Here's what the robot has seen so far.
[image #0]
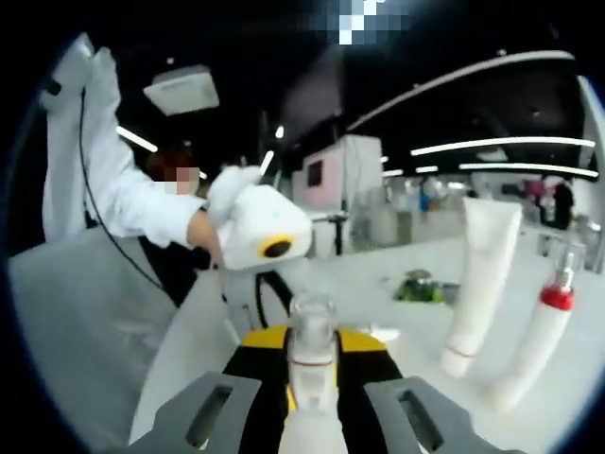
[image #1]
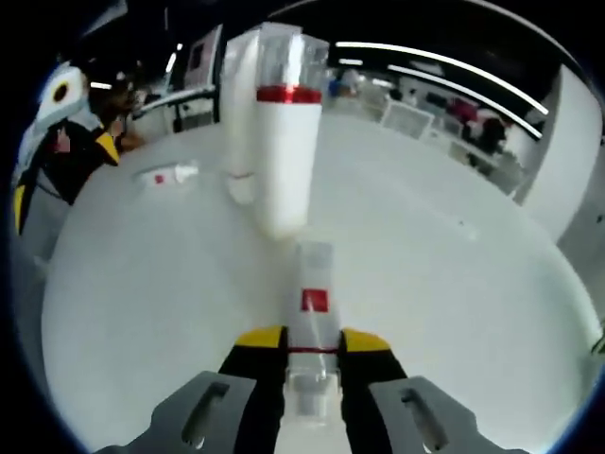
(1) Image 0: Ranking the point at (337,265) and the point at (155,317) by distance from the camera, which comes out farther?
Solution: the point at (337,265)
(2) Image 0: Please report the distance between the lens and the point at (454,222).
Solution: approximately 208.9 centimetres
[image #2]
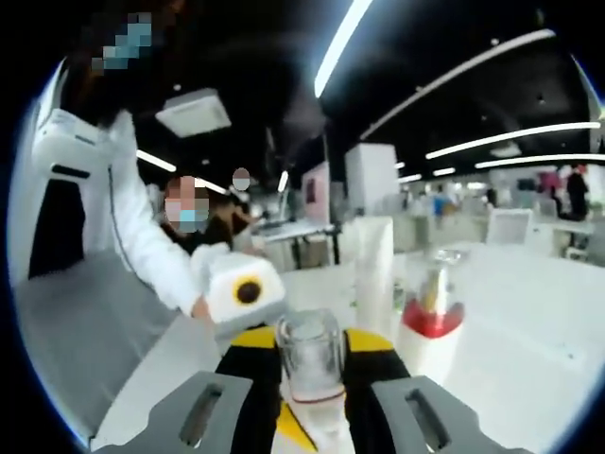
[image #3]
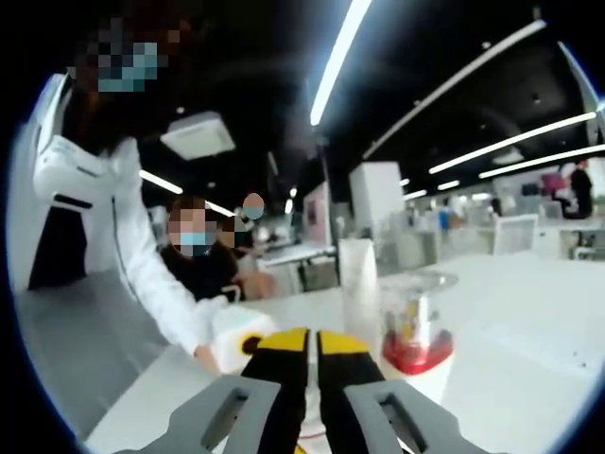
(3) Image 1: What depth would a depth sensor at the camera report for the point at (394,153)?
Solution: approximately 46.2 centimetres
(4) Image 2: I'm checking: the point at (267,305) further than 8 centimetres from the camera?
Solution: yes
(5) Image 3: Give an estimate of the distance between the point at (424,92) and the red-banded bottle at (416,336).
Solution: approximately 329.2 centimetres
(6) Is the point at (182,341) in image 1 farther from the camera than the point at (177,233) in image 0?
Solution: no
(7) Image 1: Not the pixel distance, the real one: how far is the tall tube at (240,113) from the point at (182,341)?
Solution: approximately 19.6 centimetres
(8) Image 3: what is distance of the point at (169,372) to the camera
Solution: approximately 21.3 centimetres
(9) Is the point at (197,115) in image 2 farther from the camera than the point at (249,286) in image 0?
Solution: yes
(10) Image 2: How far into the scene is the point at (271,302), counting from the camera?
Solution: approximately 18.3 centimetres
